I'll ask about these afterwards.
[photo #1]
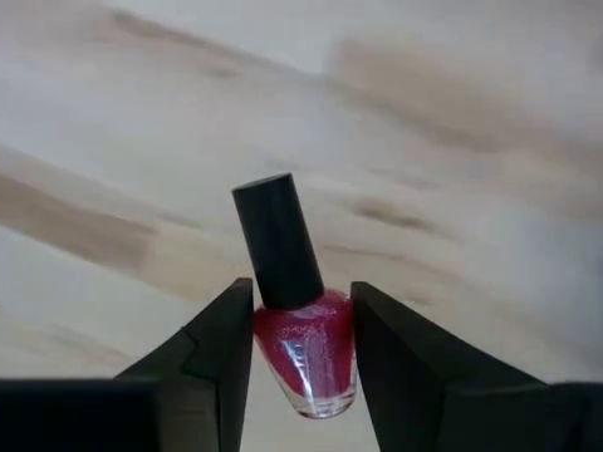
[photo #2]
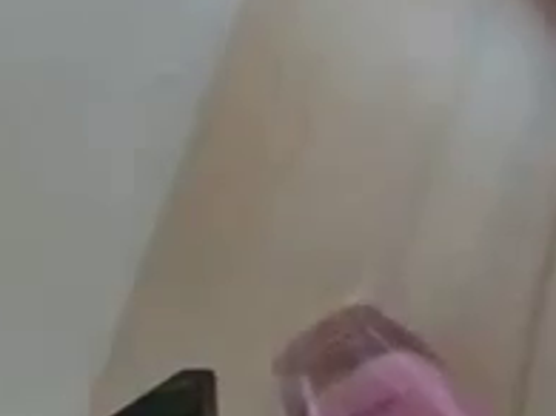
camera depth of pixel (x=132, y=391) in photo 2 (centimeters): 13.7
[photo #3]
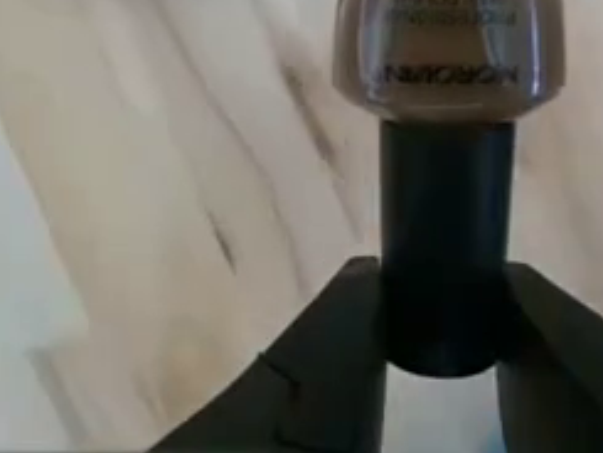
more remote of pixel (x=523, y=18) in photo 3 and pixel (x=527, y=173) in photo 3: pixel (x=527, y=173) in photo 3
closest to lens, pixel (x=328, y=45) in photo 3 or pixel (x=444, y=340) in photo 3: pixel (x=444, y=340) in photo 3
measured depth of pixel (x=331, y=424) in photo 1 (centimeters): 22.9
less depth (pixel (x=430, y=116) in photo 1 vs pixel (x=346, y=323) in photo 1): pixel (x=346, y=323) in photo 1
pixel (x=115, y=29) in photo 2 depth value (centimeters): 13.3
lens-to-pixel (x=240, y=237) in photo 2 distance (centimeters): 13.6
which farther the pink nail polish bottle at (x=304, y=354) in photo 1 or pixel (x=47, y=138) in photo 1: pixel (x=47, y=138) in photo 1
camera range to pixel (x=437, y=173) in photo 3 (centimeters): 9.1
